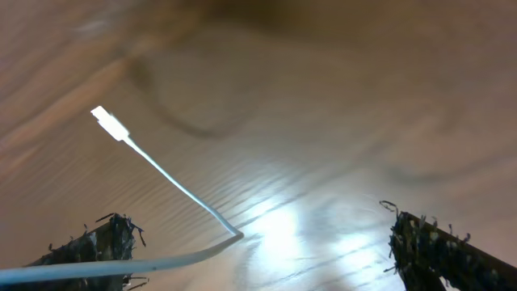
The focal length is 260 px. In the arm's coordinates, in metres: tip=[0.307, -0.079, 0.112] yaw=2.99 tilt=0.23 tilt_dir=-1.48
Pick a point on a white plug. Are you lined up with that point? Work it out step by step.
White plug: at (110, 124)
Where the gripper would land: (265, 156)
Error right in the image ≈ -0.131 m
Error up in the image ≈ 0.025 m
Image right, in the arm's axes = (cos(yaw), sin(yaw)) = (cos(2.99), sin(2.99)) = (-0.989, 0.151)
Image up, in the arm's axes = (-sin(yaw), cos(yaw)) = (-0.151, -0.989)
Move = error right × image right + error up × image up = -0.131 × (-0.989, 0.151) + 0.025 × (-0.151, -0.989) = (0.126, -0.045) m
New position = tip + move = (0.307, -0.079) + (0.126, -0.045) = (0.433, -0.124) m
Length of the move = √(0.126² + (-0.045)²) = 0.134 m
Lined up (within 0.02 m)? 0.134 ≥ 0.02, so no
